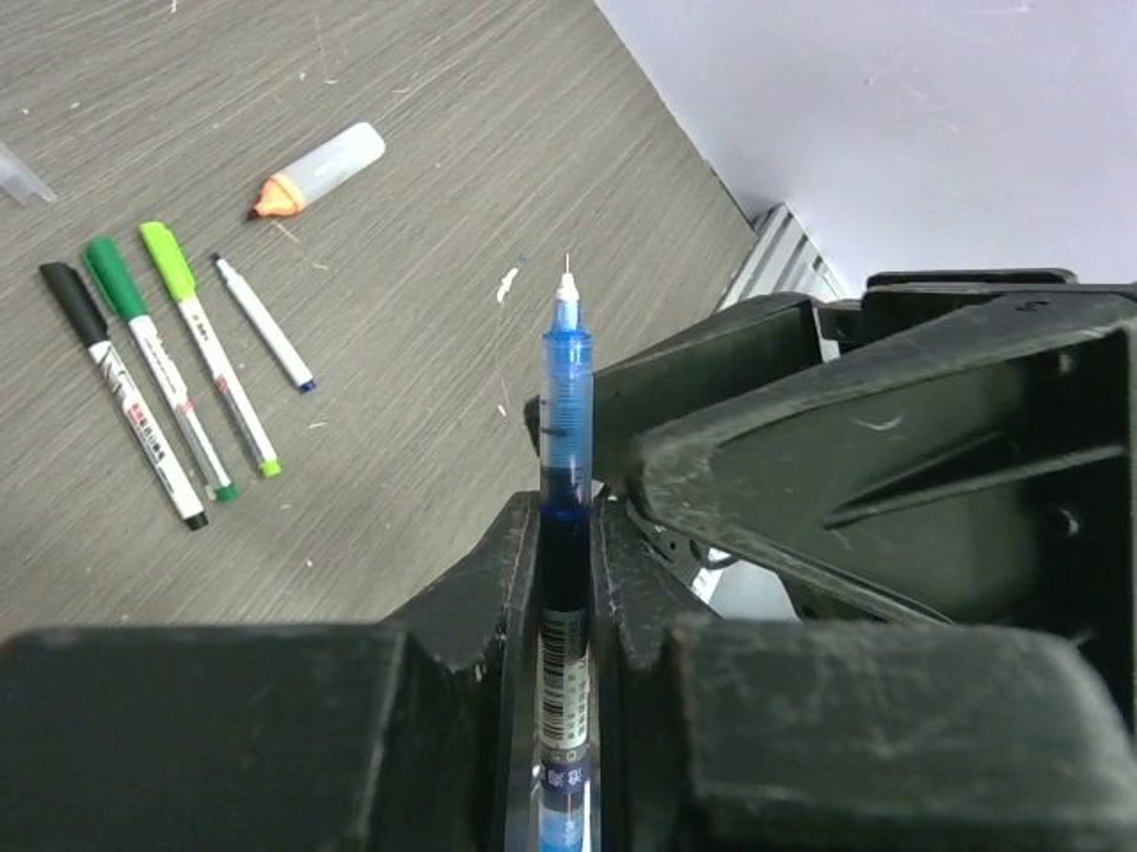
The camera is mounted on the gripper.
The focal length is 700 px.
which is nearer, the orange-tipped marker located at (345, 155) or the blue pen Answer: The blue pen.
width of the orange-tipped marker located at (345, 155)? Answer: 0.9 in.
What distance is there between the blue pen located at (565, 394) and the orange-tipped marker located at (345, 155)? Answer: 14.2 in.
